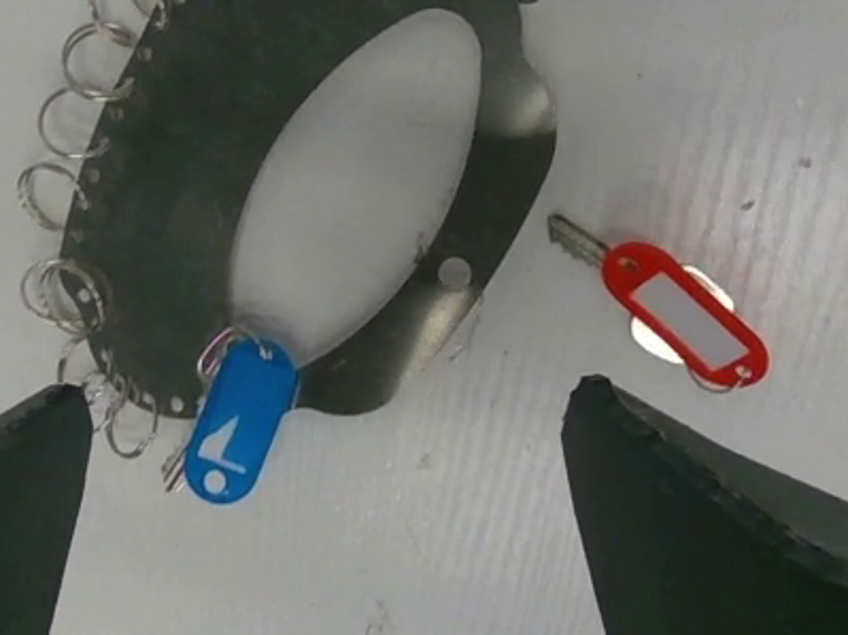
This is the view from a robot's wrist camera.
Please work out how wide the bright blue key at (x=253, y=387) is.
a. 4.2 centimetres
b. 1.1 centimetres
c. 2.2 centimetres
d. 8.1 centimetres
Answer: c.
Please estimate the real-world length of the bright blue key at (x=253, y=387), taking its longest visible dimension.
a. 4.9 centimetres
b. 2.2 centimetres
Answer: a.
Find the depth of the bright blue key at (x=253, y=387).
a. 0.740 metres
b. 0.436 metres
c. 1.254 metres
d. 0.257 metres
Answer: d.
